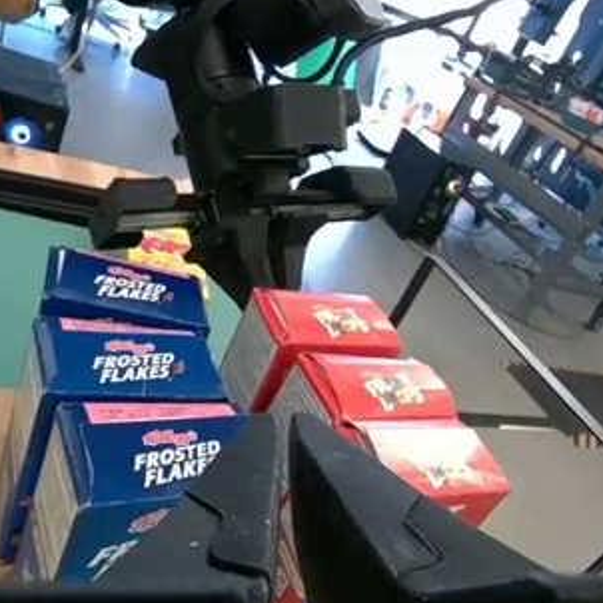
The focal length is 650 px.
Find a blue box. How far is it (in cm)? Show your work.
Location: (98, 288)
Endpoints: (45, 280), (202, 301)
Apparent span = sqrt((202 - 45)^2 + (301 - 280)^2) = 158 px
Actual span ≈ 6.8 cm
Distance from the camera = focal length * actual span / apparent span = 650 * 6.8 / 158 = 28.0 cm
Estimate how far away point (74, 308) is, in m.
0.26
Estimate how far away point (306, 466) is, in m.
0.09
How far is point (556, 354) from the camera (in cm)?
286.9
